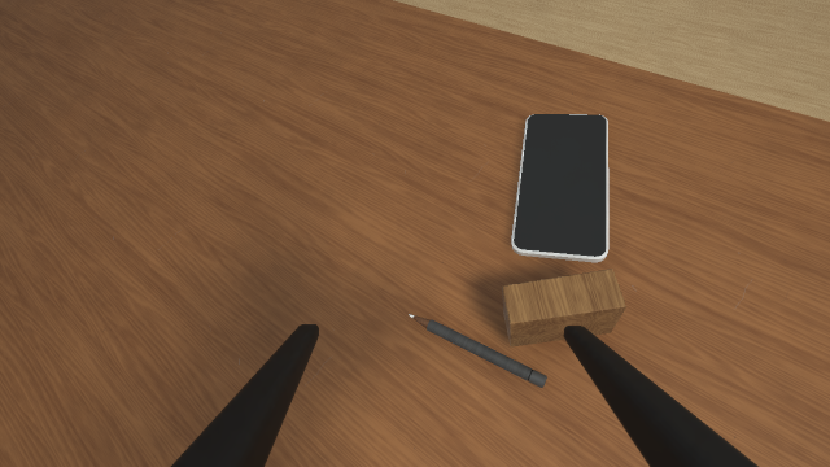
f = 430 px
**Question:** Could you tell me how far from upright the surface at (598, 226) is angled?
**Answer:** About 90°.

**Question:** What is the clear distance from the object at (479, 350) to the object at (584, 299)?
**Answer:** About 0.8 cm.

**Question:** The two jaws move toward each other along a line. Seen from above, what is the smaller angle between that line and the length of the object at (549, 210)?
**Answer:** About 78°.

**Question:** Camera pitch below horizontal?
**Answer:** About 57°.

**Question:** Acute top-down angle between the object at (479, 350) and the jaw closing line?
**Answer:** About 30°.

